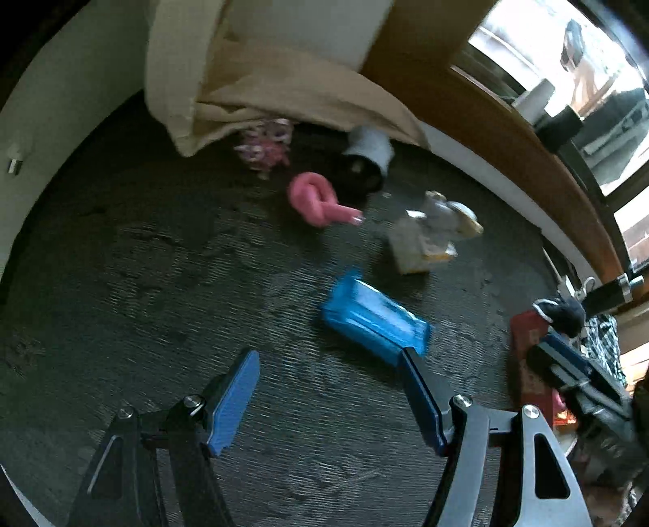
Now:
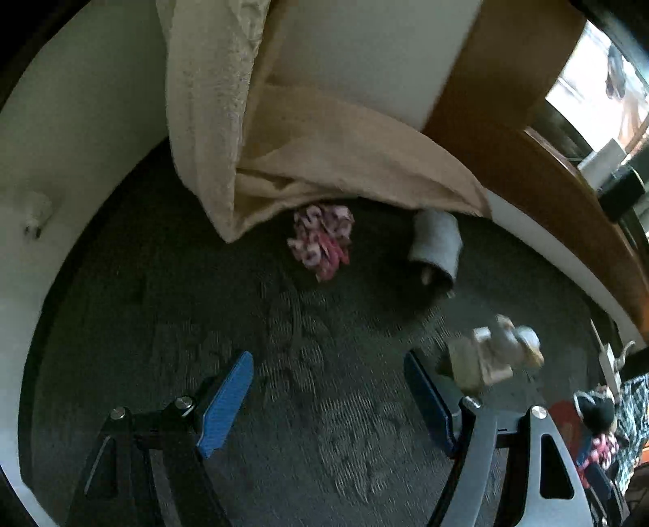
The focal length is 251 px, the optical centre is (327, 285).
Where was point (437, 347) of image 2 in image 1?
[376, 237]
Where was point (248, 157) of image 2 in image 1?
[207, 91]
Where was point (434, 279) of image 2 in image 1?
[364, 170]
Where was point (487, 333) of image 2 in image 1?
[422, 215]
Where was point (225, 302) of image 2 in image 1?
[179, 199]
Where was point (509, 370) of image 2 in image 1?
[451, 249]
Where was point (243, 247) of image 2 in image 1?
[197, 158]
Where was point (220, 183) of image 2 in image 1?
[184, 99]
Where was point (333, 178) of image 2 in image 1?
[276, 104]
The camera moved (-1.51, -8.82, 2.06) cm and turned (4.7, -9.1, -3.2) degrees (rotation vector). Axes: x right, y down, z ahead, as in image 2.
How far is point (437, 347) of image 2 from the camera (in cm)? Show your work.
In image 1: (376, 237)
Lens distortion: too large to triangulate
Depth ≈ 22.6 cm
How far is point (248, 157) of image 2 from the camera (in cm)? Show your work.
In image 1: (207, 91)
Lens distortion: too large to triangulate
Depth ≈ 21.6 cm
